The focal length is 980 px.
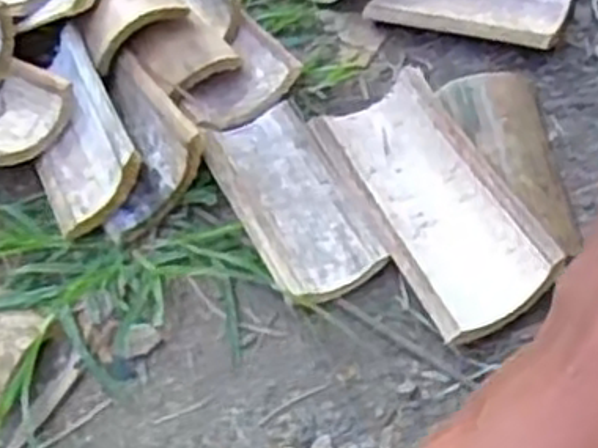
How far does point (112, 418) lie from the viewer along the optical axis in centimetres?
53.0

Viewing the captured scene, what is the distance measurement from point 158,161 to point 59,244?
7.3 cm

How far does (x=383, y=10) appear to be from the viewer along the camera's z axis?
65.0 cm

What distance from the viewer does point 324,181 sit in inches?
22.66

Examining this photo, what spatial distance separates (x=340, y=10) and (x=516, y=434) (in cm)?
41.9

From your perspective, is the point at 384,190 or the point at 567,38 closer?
the point at 384,190

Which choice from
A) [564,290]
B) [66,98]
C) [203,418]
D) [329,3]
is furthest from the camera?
[329,3]

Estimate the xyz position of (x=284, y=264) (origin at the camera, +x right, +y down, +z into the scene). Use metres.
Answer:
(-0.007, 0.022, 0.534)

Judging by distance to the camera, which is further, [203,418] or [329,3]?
[329,3]

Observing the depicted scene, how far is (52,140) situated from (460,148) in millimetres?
240

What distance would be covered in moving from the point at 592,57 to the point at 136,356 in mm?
350

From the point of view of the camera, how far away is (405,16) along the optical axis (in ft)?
2.116

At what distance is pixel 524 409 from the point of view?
0.322m

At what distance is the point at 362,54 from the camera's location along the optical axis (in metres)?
0.649

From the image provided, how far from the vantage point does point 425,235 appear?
55.2 centimetres

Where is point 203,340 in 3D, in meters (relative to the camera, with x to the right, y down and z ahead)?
(-0.051, 0.064, 0.546)

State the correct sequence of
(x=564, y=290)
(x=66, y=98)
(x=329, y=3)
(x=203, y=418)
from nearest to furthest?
(x=564, y=290) < (x=203, y=418) < (x=66, y=98) < (x=329, y=3)

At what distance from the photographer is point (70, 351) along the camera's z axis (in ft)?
1.779

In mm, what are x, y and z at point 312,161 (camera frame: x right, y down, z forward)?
(9, -38, 583)

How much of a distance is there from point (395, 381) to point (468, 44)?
0.795 feet

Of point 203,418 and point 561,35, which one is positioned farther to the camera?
point 561,35

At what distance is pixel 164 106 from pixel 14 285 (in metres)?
0.132

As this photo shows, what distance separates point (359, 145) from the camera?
594 mm
